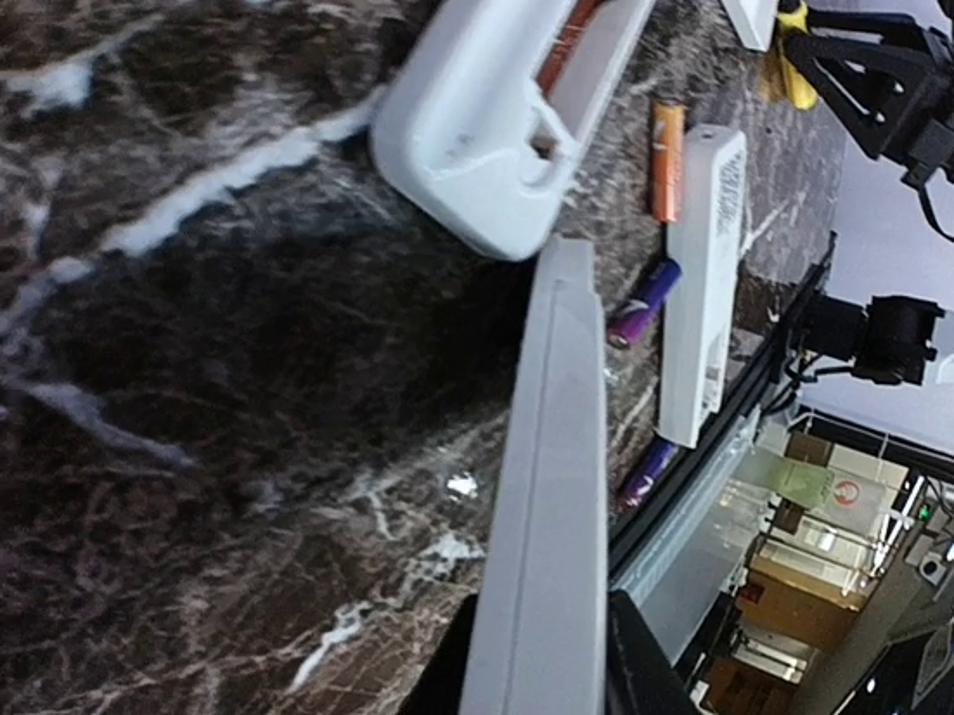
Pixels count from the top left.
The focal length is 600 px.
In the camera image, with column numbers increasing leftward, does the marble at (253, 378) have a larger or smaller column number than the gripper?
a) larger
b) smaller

a

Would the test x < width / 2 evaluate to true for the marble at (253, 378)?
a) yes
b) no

a

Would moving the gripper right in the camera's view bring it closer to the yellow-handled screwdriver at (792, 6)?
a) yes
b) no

a

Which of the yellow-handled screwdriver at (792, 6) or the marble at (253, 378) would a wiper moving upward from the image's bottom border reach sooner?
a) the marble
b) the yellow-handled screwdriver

a

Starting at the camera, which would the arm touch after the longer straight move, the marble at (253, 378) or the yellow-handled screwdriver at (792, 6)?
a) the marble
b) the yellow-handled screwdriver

b

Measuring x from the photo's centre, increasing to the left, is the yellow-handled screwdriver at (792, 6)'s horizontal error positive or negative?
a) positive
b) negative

b

